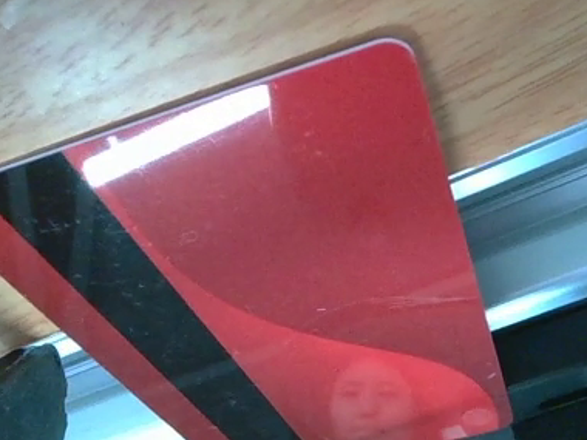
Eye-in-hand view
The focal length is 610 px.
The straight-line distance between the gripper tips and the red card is 1.4in.
